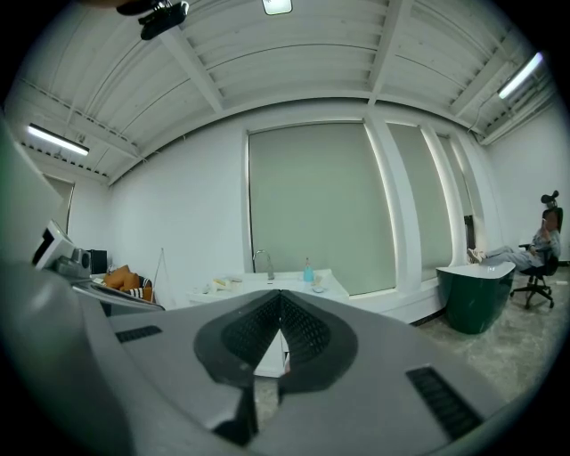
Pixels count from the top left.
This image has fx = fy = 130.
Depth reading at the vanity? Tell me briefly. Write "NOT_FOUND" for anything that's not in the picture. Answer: The range from the camera to the vanity is 103 centimetres.
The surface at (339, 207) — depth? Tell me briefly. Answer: The surface at (339, 207) is at a depth of 131 centimetres.
